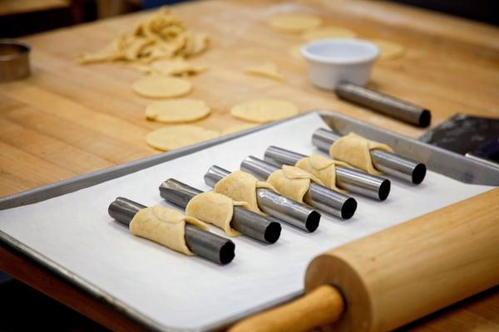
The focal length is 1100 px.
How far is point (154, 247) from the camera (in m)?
1.003
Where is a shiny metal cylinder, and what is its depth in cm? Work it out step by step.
Position in the image: (342, 174)
Endpoints: (265, 151), (388, 191)
Size in pixels = sqrt((388 - 265)^2 + (191 - 151)^2) = 129 px
True size: about 12.8 cm
Depth = focal length * true size / size in pixels = 1100 * 12.8 / 129 = 109.1 cm
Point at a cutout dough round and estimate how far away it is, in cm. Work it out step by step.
Position in the image: (178, 137)
Endpoints: (145, 140), (218, 133)
Size in pixels = sqrt((218 - 145)^2 + (140 - 133)^2) = 73 px
True size: about 8.4 cm
Depth = focal length * true size / size in pixels = 1100 * 8.4 / 73 = 126.6 cm
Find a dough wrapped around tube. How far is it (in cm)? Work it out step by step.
Position in the image: (164, 227)
Endpoints: (131, 219), (206, 230)
Size in pixels = sqrt((206 - 131)^2 + (230 - 219)^2) = 76 px
True size: about 6.9 cm
Depth = focal length * true size / size in pixels = 1100 * 6.9 / 76 = 99.9 cm
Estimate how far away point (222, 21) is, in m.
1.748
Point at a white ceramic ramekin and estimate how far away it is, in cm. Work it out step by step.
Position in the image: (339, 61)
Endpoints: (307, 63), (375, 59)
Size in pixels = sqrt((375 - 307)^2 + (63 - 59)^2) = 68 px
True size: about 8.9 cm
Depth = focal length * true size / size in pixels = 1100 * 8.9 / 68 = 144.0 cm
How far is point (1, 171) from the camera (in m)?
1.181
